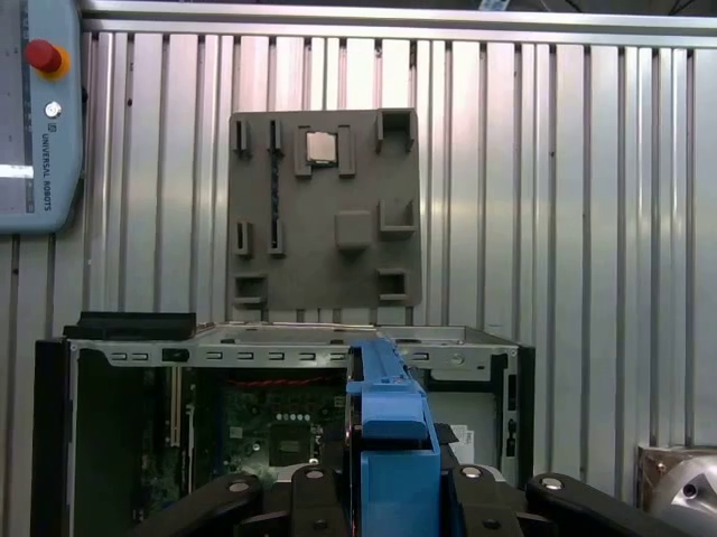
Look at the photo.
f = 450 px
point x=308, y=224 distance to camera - 486mm.
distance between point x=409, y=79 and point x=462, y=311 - 270mm.
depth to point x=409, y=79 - 506mm.
